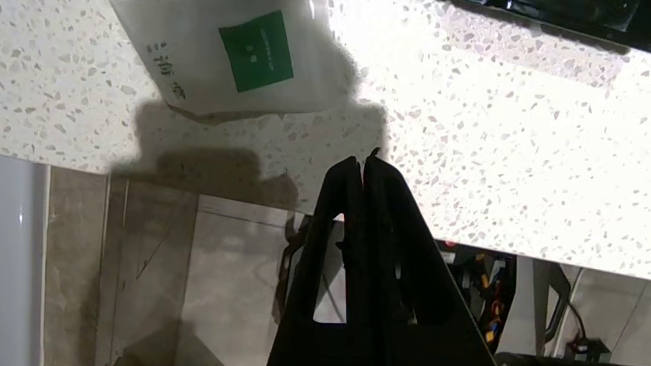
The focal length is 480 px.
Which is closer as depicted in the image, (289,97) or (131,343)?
(289,97)

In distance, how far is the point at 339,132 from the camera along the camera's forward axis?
0.242m

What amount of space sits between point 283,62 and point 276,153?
5.1 cm

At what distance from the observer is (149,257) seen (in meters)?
0.788

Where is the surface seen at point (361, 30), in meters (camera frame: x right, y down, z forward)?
(0.017, -0.071, 0.228)

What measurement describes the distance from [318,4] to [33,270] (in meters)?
0.475

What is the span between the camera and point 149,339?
3.034ft

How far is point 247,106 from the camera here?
20.8cm

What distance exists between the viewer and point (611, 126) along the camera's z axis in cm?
24.6

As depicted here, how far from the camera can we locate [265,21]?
8.07 inches

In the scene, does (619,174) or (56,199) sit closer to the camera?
(619,174)

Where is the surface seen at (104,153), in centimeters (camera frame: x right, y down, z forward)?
(-11.0, -1.5, 24.2)

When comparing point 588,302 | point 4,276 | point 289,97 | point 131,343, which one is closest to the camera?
point 289,97

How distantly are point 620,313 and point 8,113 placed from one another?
145.5cm

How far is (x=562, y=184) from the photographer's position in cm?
25.5

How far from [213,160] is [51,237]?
38.5cm

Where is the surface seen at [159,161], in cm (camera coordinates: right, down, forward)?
(-8.3, -1.1, 24.4)

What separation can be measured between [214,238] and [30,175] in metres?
0.737

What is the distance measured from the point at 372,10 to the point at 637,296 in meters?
1.367

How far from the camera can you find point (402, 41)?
0.230 meters

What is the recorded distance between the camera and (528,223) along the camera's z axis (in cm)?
26.1

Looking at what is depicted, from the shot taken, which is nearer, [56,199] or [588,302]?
[56,199]

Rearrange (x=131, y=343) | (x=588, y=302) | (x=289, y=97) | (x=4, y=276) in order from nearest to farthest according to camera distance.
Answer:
(x=289, y=97) → (x=4, y=276) → (x=131, y=343) → (x=588, y=302)
